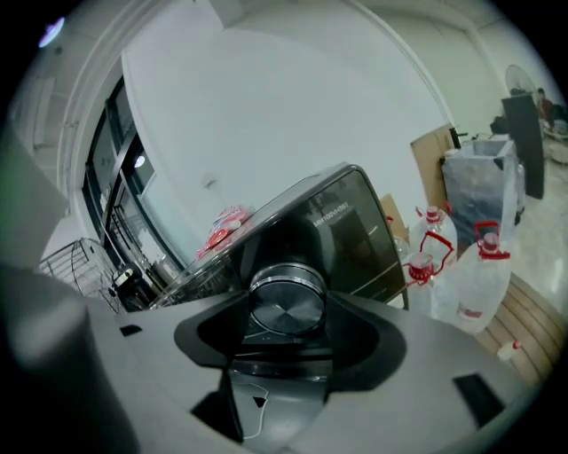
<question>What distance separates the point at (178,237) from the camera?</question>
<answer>It's 142.4 cm away.</answer>
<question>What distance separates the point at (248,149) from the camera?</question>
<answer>It's 75.8 cm away.</answer>
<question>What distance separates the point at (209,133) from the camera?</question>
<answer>It's 72.6 cm away.</answer>
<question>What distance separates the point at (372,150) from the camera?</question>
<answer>It's 70.1 cm away.</answer>
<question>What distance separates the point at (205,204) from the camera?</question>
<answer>It's 89.9 cm away.</answer>
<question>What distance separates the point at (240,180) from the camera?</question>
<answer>It's 82.9 cm away.</answer>
